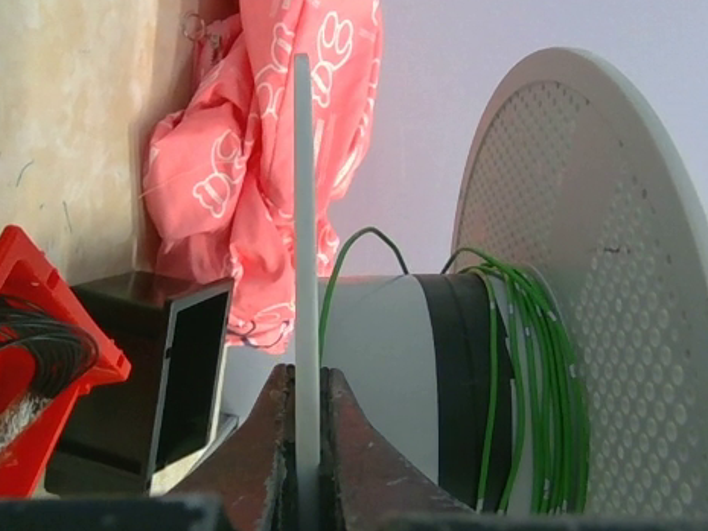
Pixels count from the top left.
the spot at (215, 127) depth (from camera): 49.1 centimetres.
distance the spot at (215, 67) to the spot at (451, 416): 42.1 centimetres.
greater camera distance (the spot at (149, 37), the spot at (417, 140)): The spot at (417, 140).
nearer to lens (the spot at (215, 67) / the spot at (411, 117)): The spot at (215, 67).
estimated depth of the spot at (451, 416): 16.4 centimetres.
